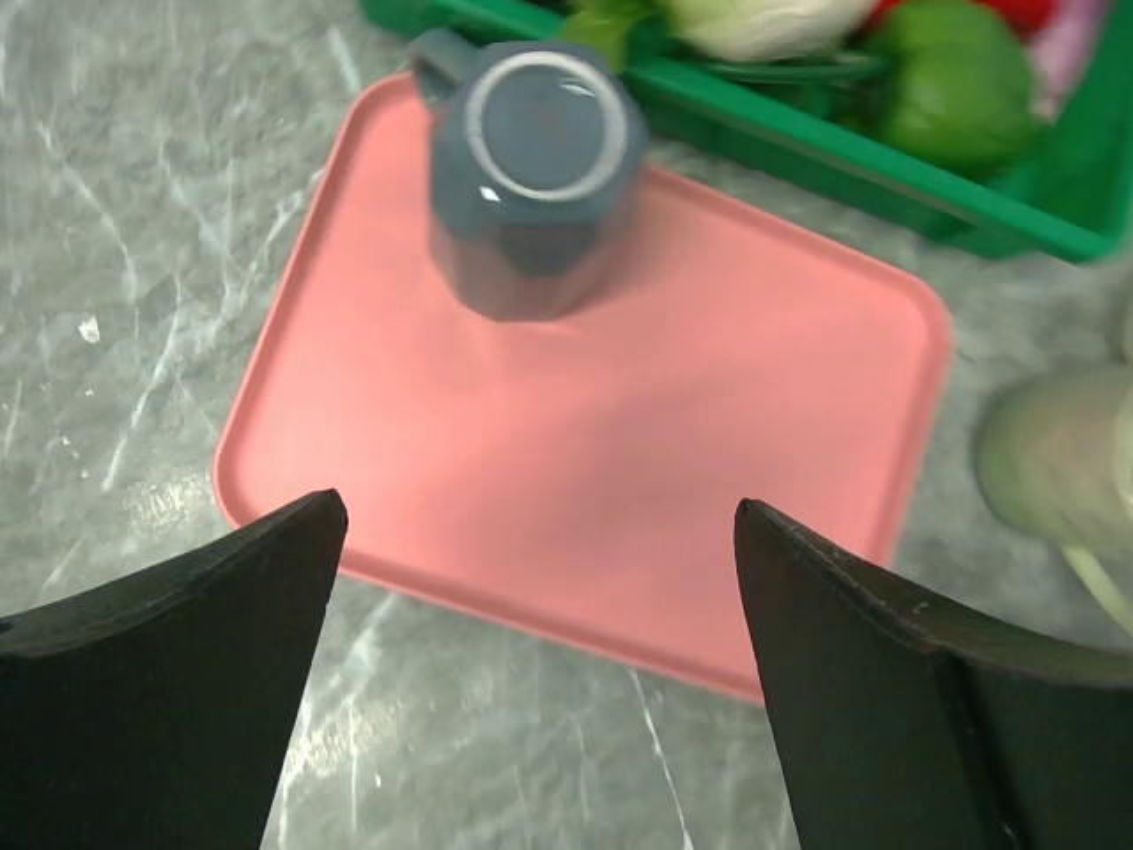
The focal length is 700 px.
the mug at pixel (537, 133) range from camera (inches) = 8.2
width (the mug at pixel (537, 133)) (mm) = 69
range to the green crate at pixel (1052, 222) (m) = 0.297
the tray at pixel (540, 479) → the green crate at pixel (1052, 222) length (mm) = 251
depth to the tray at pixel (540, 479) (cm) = 32.0
